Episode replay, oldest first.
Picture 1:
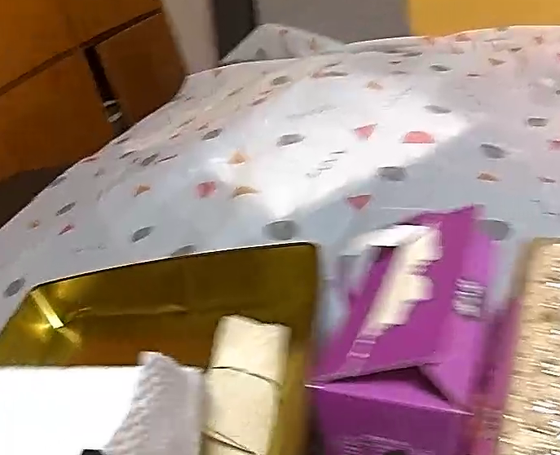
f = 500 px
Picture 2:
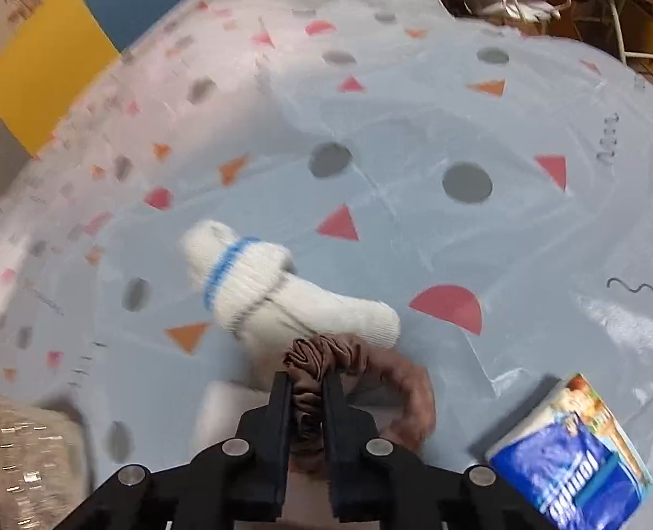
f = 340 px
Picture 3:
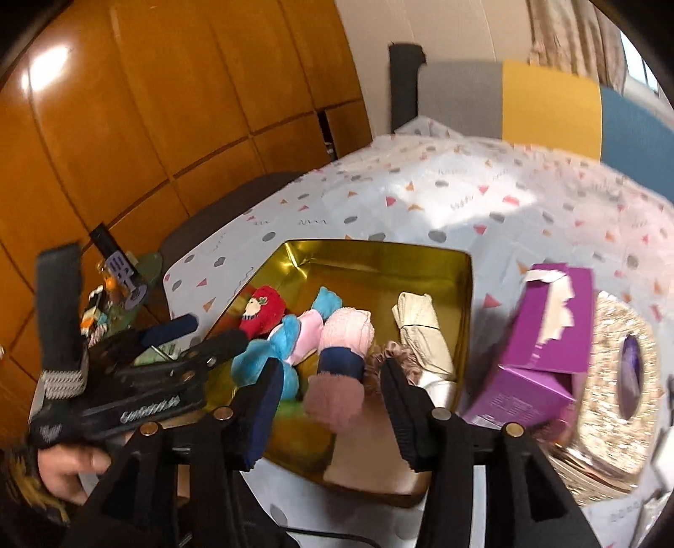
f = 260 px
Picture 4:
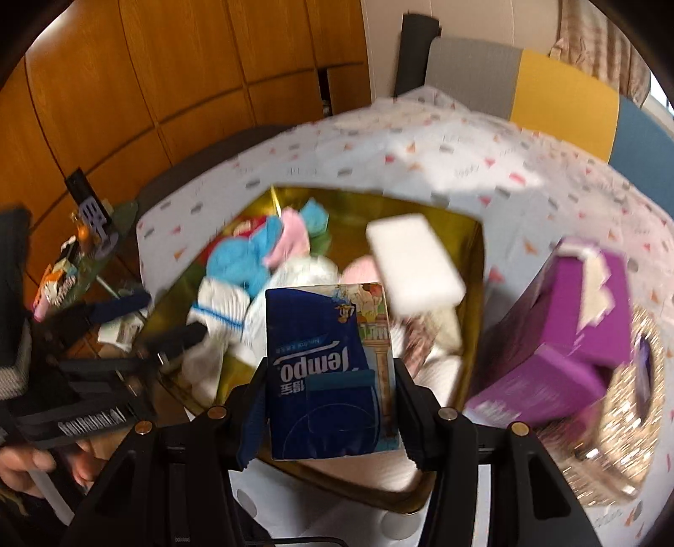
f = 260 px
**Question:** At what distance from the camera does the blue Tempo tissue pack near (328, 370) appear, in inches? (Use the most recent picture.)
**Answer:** 3.8 in

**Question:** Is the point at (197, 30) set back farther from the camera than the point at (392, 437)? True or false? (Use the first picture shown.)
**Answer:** true

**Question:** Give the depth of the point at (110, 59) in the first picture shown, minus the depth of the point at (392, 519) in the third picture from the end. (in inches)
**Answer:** 51.4 in

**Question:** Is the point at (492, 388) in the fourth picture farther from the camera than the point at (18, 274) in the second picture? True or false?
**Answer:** false

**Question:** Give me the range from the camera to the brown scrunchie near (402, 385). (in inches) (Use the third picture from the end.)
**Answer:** 4.9 in

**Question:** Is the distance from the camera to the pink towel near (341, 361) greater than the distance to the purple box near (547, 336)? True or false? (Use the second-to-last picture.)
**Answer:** true

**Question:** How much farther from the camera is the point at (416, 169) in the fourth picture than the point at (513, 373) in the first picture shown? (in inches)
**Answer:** 7.7 in

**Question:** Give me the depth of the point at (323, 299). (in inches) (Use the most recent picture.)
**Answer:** 4.3 in

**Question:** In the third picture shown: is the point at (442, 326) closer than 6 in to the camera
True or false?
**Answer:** false

